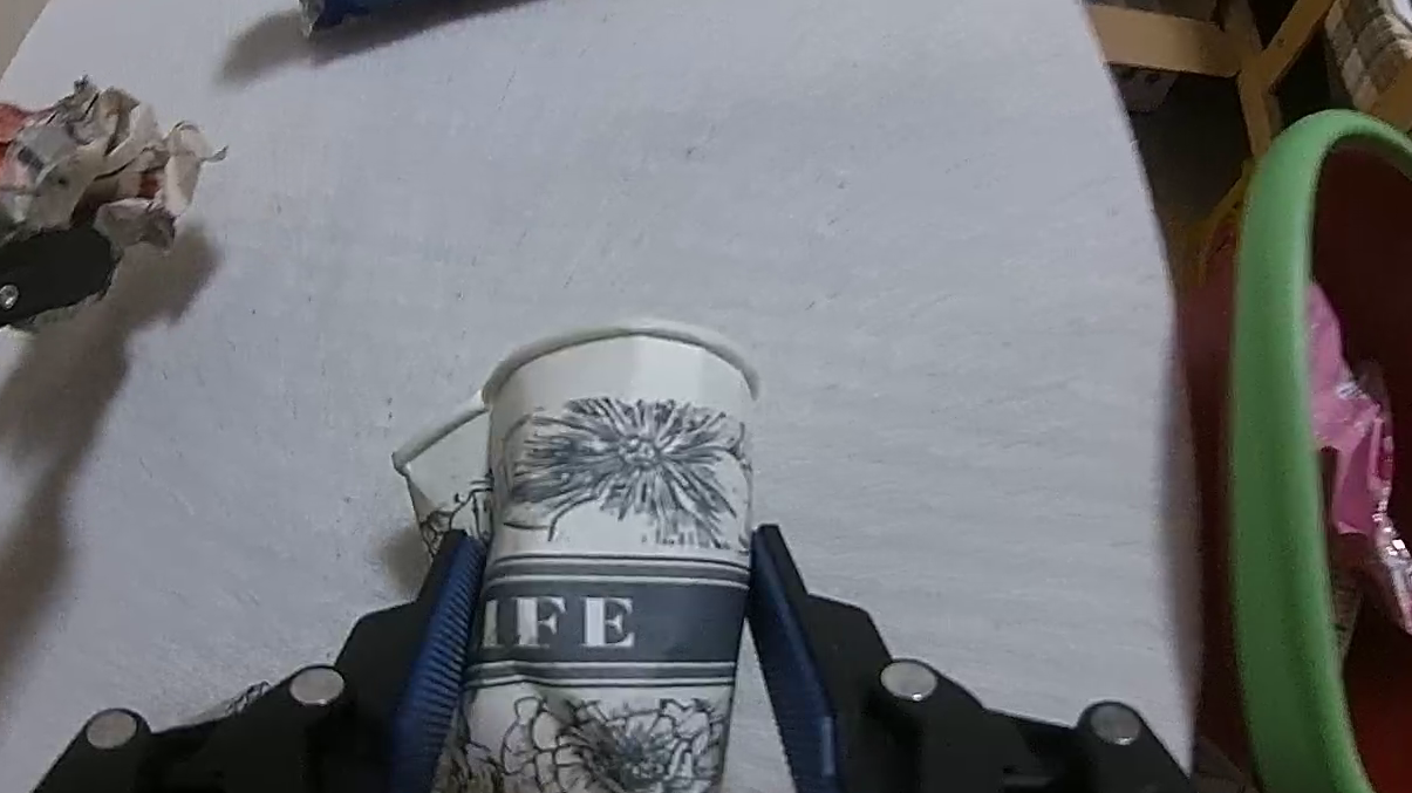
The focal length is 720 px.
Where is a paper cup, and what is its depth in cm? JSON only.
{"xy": [614, 594], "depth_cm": 9.5}
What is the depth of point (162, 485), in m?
0.181
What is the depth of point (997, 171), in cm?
17.5
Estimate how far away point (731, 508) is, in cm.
10.7
